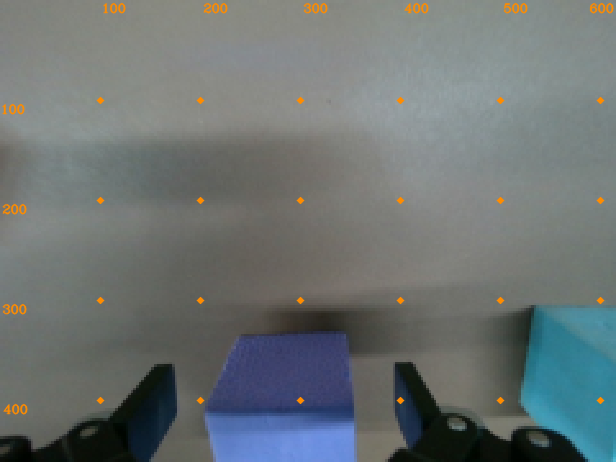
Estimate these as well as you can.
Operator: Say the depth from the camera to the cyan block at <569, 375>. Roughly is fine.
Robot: 0.16 meters
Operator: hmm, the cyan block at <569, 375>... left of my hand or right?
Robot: right
